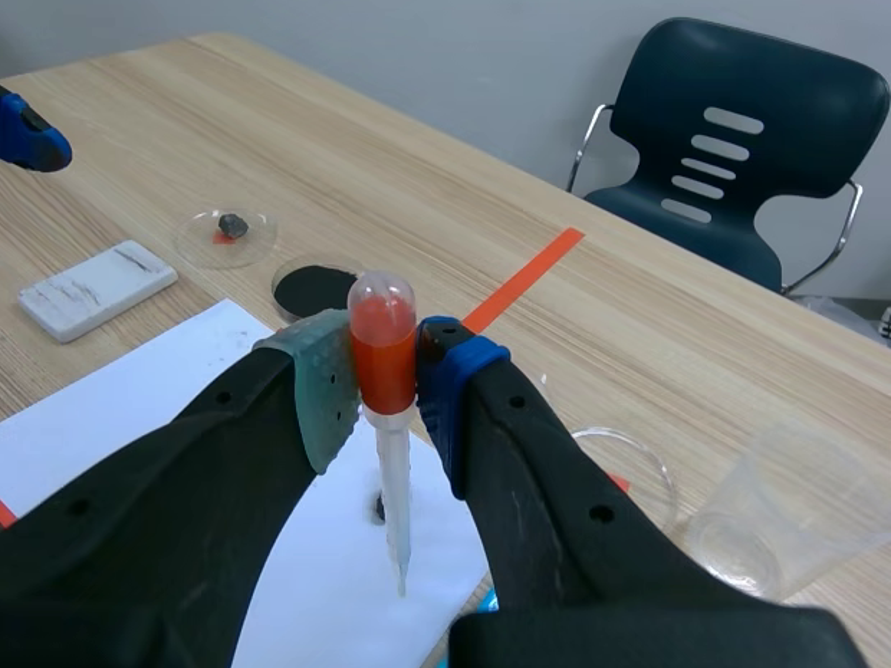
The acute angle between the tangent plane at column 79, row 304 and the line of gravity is 89°.
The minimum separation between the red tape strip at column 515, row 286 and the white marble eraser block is 246 millimeters.
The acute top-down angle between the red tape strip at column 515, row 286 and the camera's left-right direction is 53°.
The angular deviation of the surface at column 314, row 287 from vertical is 88°.
